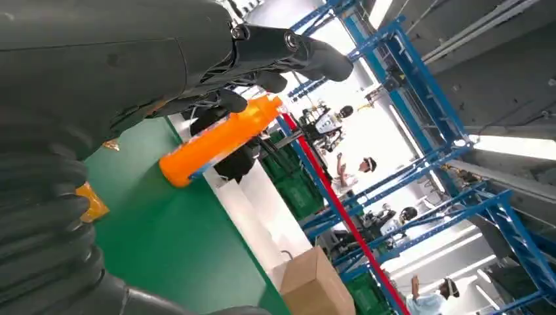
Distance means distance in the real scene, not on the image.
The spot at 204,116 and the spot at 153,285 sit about 499 millimetres from each other.
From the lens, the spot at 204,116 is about 791 millimetres away.
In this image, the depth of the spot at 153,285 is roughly 392 millimetres.
